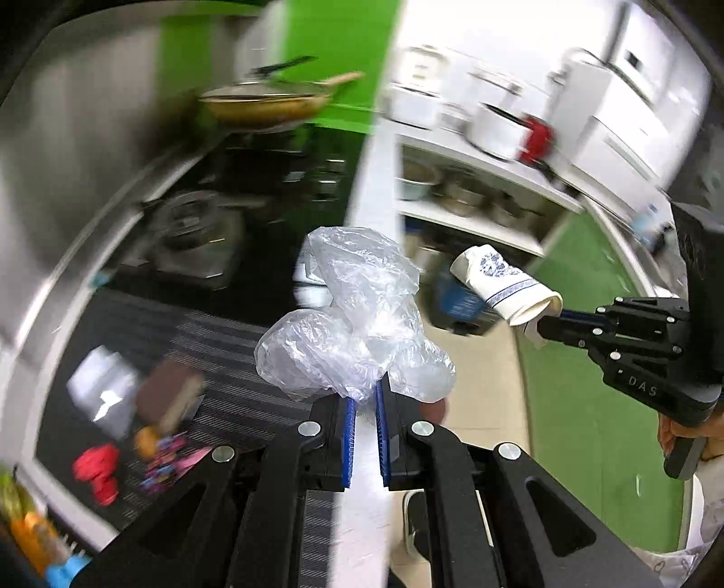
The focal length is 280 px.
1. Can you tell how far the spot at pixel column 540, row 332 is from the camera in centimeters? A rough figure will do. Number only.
18
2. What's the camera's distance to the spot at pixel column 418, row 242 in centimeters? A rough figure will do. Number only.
134
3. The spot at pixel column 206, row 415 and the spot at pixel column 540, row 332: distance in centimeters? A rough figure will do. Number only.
32
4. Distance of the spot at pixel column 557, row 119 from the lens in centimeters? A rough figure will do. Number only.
79
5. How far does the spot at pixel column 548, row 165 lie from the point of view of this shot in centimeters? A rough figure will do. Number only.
92
